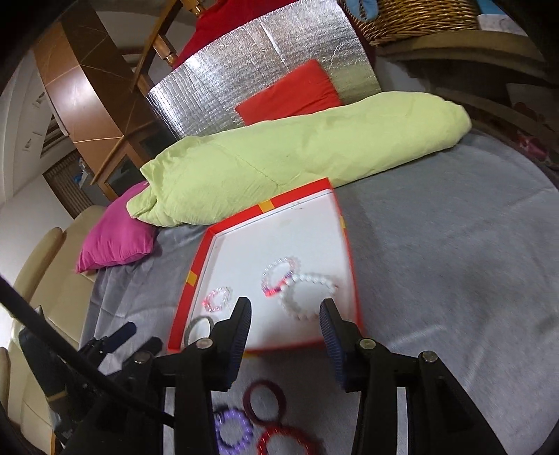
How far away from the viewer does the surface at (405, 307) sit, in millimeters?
Roughly 178 mm.
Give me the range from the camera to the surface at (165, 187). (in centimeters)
45.7 cm.
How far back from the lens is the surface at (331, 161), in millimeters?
The camera is 346 mm from the surface at (331, 161).
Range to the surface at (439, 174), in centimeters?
Estimated at 26.8 cm.
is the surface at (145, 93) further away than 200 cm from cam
No
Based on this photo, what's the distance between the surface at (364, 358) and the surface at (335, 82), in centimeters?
95.8 cm or so.
